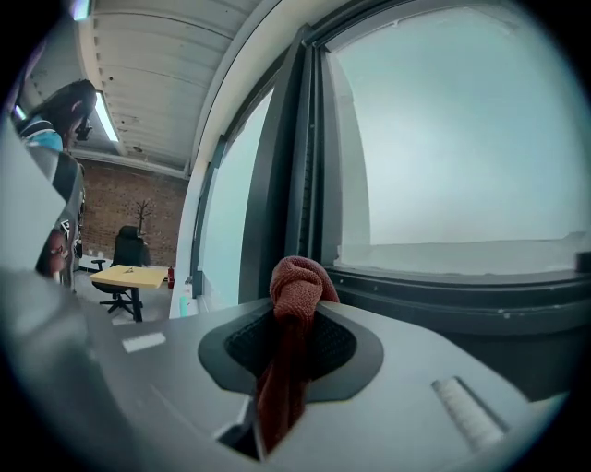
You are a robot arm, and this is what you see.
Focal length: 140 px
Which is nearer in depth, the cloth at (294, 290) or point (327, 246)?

That would be the cloth at (294, 290).

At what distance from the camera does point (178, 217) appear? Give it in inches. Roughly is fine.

That's 104 inches.

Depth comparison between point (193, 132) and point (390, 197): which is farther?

Farther: point (193, 132)

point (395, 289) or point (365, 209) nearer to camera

That's point (395, 289).

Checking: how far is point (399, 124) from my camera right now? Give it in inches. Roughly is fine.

Somewhere near 6 inches.

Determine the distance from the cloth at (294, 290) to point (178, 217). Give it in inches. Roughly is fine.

I get 147 inches.

